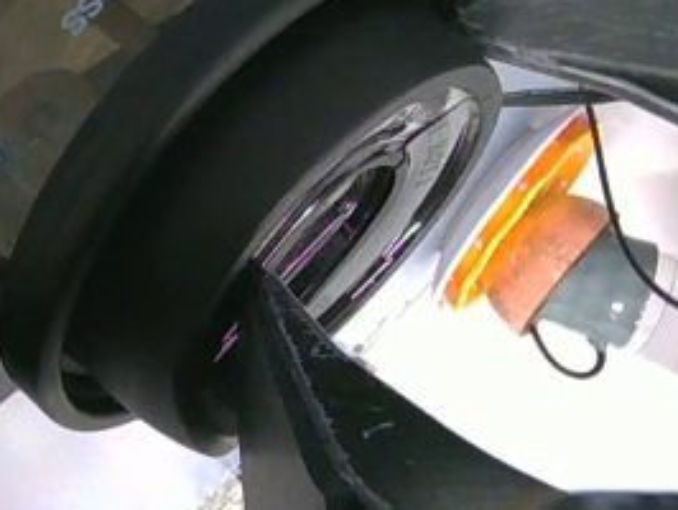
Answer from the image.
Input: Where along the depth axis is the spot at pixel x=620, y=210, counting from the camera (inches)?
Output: 33.4 in
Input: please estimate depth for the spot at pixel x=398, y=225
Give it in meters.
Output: 0.164 m
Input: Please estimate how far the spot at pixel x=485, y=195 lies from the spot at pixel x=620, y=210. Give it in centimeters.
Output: 13.6 cm
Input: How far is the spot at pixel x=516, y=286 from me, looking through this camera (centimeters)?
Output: 83.0 cm
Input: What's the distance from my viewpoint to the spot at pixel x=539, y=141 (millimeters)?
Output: 777 mm
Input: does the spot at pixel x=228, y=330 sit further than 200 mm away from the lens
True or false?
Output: false
